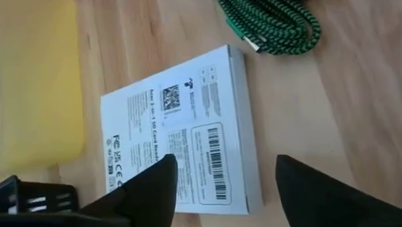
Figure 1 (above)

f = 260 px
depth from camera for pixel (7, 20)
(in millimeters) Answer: It's 210 millimetres away.
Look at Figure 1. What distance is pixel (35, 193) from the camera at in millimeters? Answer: The camera is 209 millimetres from pixel (35, 193).
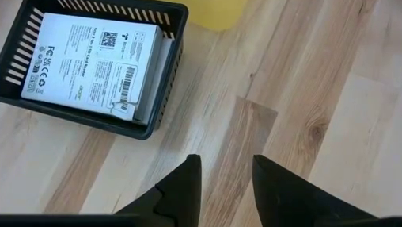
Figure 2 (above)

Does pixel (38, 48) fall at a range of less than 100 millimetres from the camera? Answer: No.
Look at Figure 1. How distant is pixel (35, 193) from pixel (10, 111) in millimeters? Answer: Looks like 71 millimetres.
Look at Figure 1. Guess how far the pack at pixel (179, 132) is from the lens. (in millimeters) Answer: Maybe 145 millimetres.
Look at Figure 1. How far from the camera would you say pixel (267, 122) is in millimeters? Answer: About 132 millimetres.
